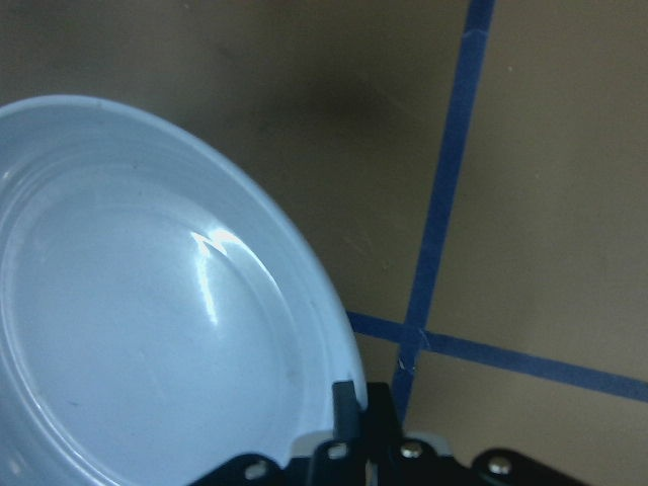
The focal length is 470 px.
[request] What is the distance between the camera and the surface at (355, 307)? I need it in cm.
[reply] 22.3 centimetres
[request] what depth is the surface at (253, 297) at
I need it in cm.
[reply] 15.3 centimetres
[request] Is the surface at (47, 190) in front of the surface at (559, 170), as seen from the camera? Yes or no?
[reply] yes
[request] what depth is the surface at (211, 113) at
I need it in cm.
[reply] 22.0 centimetres
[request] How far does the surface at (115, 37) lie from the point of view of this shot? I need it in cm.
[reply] 22.2 centimetres
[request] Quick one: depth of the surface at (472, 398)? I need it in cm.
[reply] 22.0 centimetres
